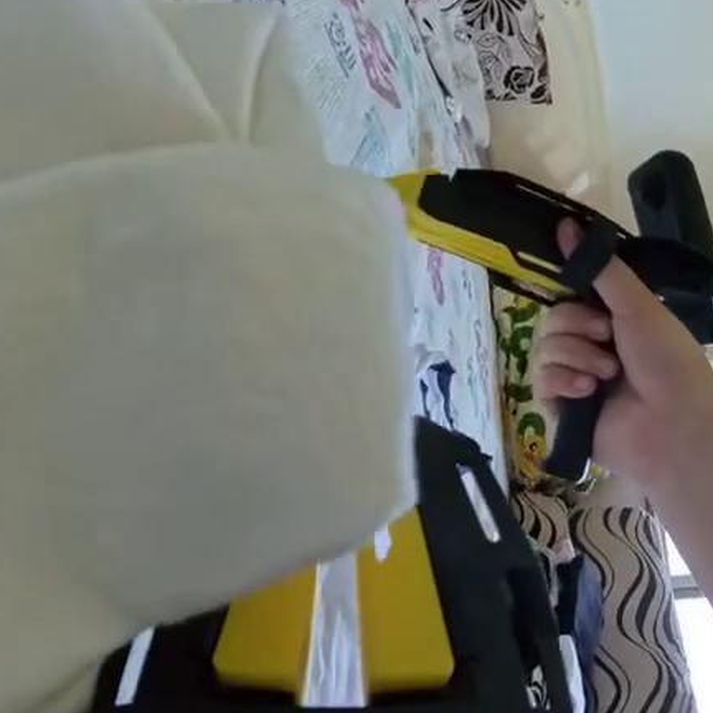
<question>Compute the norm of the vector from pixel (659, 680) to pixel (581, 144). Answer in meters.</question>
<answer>about 2.880m</answer>
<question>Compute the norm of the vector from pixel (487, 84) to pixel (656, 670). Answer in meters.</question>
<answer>about 2.786m</answer>
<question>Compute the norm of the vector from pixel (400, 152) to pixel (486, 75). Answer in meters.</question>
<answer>about 1.660m</answer>
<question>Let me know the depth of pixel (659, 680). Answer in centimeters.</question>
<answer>about 132.4cm</answer>
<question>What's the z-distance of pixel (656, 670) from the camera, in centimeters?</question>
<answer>about 135.4cm</answer>
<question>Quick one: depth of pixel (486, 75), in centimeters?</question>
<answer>about 203.5cm</answer>
